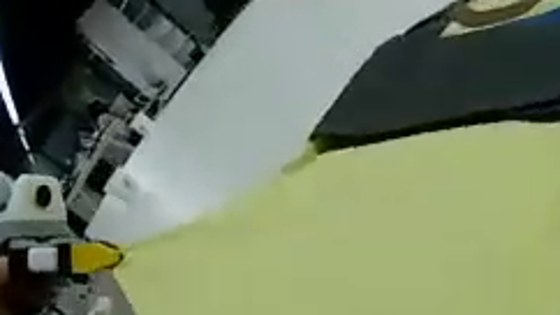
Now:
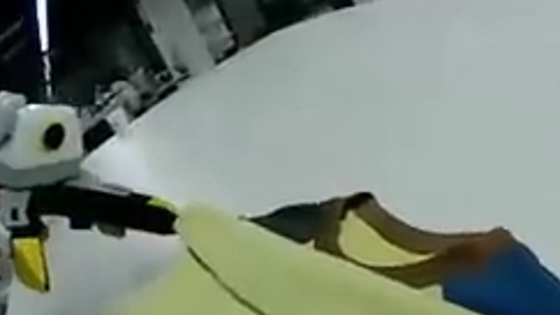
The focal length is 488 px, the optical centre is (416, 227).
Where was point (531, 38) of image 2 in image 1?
out of view
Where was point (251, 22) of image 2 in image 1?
[203, 19]
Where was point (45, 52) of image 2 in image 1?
[17, 123]
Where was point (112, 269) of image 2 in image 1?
[248, 173]
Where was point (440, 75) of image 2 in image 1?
out of view
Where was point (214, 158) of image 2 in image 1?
[288, 77]
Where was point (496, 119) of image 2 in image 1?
out of view
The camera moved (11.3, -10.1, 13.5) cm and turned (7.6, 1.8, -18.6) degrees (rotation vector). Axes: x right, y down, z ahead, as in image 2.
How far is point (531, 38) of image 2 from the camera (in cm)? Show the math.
In image 1: out of view, so can't triangulate
Depth by eye ≈ 52.8 cm
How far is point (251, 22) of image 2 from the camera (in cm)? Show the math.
In image 1: (203, 19)
Lens distortion: too large to triangulate
Depth by eye ≈ 492.8 cm
